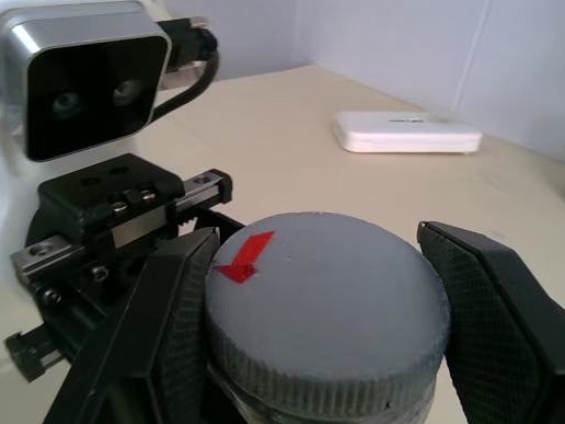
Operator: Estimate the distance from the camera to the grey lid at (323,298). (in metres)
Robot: 0.083 meters.
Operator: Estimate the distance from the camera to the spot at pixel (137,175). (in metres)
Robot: 0.147 meters.
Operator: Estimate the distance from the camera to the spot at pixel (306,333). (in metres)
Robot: 0.076 meters.
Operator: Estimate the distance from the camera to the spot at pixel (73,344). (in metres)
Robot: 0.122 meters.
